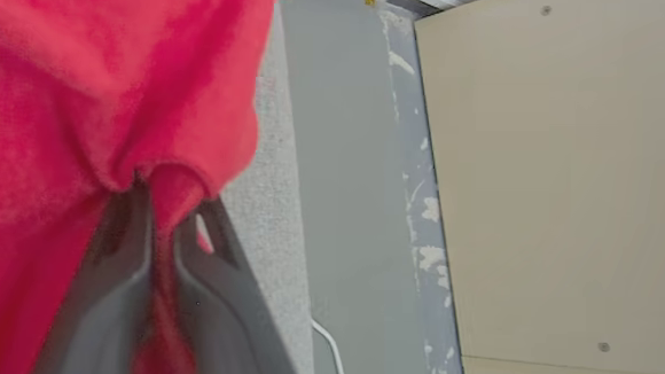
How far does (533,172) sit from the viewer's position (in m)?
0.94

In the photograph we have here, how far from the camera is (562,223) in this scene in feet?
2.98

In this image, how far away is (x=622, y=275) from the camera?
864 mm

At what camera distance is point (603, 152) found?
34.66 inches

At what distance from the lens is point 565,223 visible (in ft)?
2.97

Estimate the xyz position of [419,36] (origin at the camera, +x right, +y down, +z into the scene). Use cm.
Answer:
(14.8, -27.3, 106.6)

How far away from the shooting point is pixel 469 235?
0.98 m

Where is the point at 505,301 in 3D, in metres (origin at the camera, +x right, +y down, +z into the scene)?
(0.252, 0.172, 0.948)

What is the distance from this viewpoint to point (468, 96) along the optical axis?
100.4cm

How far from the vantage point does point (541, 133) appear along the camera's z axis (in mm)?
933

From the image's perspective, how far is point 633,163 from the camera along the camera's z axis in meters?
0.86

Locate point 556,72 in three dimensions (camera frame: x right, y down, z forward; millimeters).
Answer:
(323, -172, 935)
